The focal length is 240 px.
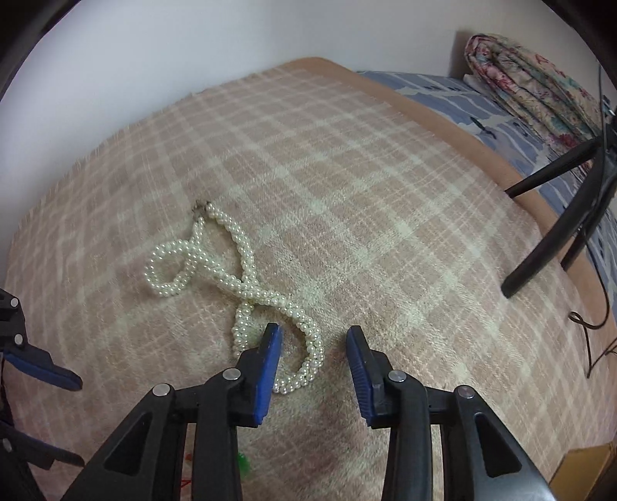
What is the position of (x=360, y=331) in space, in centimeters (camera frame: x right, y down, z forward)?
(2.5, 3.2, 11.3)

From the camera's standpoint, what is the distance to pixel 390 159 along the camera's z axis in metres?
0.193

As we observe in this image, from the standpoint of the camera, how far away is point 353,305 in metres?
0.130

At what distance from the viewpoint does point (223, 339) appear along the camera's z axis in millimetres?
120

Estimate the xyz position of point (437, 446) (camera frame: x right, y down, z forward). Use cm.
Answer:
(7.1, 9.9, 9.0)

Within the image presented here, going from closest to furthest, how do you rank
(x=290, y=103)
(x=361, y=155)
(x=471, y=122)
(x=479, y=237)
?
1. (x=479, y=237)
2. (x=361, y=155)
3. (x=290, y=103)
4. (x=471, y=122)

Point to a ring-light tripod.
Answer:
(567,225)

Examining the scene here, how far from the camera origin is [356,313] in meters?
0.128

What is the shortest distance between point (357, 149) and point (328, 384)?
0.194 meters

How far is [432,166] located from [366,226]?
0.377 ft

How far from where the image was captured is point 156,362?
0.359ft

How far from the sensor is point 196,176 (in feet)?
0.583

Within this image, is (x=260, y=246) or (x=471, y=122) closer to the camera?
(x=260, y=246)

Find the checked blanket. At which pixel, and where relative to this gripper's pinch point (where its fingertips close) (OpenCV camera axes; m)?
[347, 192], offset (0.026, -0.093, 0.040)

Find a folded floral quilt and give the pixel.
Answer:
[531,84]

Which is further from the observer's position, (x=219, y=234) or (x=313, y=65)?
(x=313, y=65)

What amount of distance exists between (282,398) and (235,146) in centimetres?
21.1

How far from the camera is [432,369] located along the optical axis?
0.367 feet

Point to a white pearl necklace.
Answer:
(231, 278)

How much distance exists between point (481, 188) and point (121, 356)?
33.6 cm

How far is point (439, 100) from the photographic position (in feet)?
1.155
